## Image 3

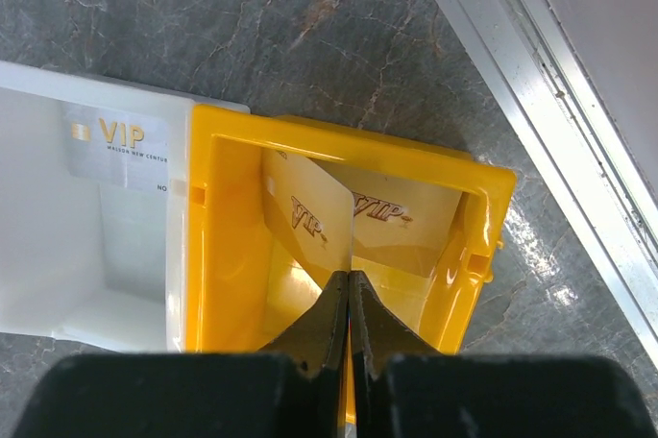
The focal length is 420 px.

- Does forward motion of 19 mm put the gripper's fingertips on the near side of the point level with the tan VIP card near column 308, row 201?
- yes
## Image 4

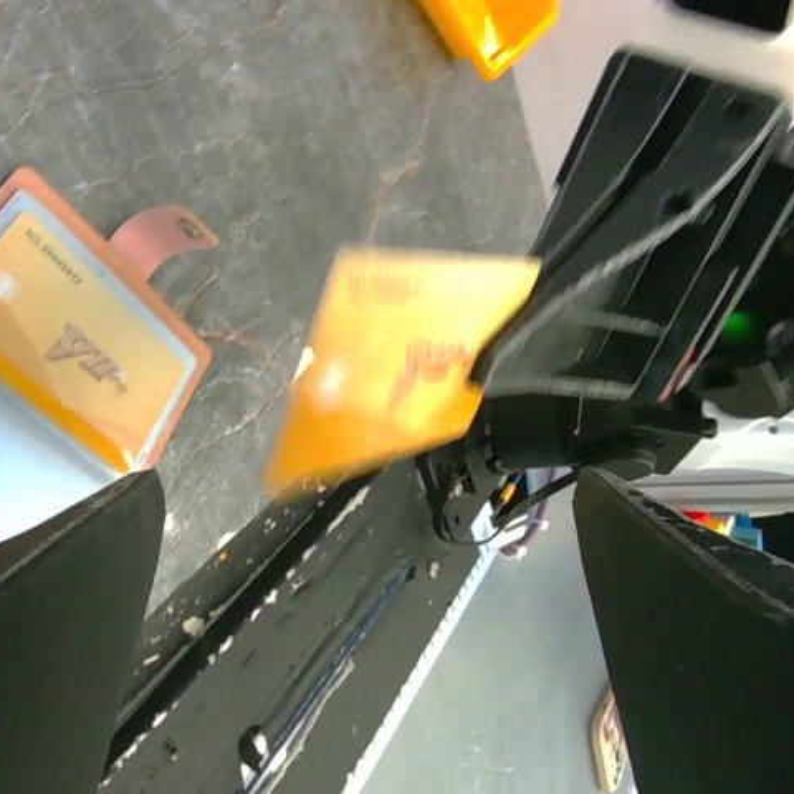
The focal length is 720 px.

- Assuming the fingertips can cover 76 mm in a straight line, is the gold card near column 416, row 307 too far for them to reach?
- no
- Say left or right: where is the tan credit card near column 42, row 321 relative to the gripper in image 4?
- left
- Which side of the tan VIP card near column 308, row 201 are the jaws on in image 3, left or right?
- right
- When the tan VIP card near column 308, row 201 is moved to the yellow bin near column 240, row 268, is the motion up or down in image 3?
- down
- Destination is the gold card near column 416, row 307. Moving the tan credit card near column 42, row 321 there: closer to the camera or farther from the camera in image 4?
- closer
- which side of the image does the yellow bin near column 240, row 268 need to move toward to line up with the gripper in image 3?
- right
